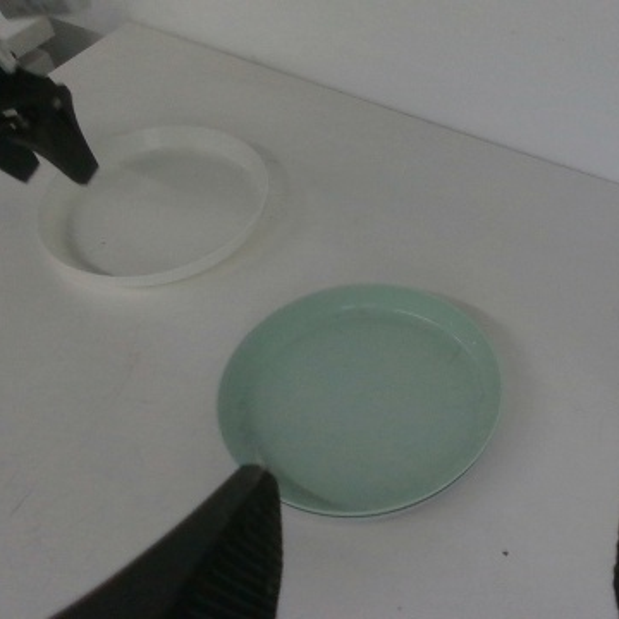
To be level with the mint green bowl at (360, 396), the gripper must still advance 37 centimetres.
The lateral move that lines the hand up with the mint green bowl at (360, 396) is 4 centimetres to the left.
